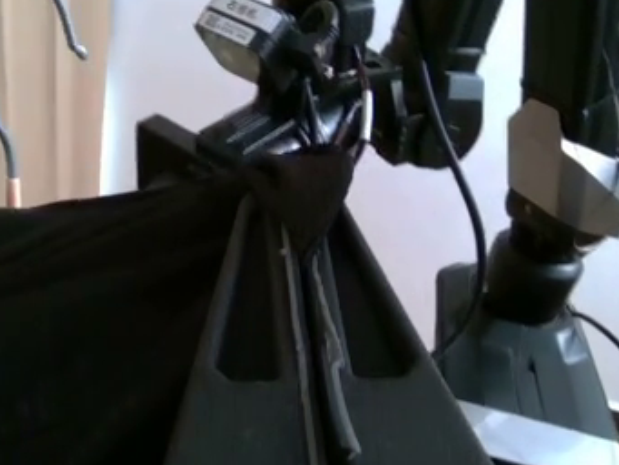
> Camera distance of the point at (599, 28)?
0.41 m.
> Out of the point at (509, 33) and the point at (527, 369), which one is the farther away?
The point at (509, 33).
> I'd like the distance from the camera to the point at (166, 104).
1.42 m.
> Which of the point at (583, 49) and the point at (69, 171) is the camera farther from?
The point at (69, 171).
